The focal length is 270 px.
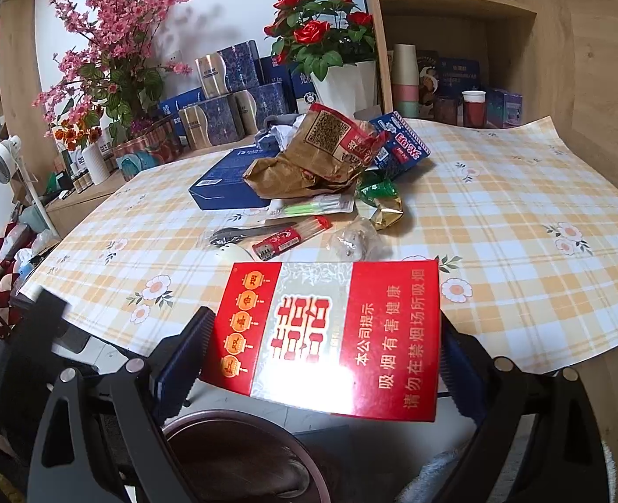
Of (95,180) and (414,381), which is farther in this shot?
(95,180)

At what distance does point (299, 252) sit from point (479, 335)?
7.11 inches

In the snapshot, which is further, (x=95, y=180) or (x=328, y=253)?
(x=95, y=180)

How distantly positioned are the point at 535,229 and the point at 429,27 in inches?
31.66

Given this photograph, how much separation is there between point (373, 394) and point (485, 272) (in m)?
0.183

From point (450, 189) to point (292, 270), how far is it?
0.291 metres

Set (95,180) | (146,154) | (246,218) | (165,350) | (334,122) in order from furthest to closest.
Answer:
(95,180)
(146,154)
(246,218)
(334,122)
(165,350)

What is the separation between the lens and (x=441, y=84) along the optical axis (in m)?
0.656

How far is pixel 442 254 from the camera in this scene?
227 mm

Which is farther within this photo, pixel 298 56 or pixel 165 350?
pixel 298 56

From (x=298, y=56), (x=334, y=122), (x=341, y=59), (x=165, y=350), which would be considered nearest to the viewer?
(x=165, y=350)

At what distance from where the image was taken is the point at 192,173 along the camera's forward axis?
549 mm

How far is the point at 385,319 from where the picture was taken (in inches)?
3.48

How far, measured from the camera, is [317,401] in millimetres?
79

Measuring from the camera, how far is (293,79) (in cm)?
75.2

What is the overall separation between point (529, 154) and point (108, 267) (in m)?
0.757

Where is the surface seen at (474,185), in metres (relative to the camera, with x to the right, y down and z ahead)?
(0.223, -0.086, 0.308)

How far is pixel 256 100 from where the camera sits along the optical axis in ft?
2.519

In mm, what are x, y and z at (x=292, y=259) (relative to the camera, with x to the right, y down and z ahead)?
(-16, 7, 262)

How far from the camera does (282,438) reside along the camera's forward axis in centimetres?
25.7

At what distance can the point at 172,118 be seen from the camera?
0.819 metres

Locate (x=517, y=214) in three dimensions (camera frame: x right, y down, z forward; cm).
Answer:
(24.5, -4.0, 24.5)

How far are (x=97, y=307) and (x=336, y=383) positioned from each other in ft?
1.049
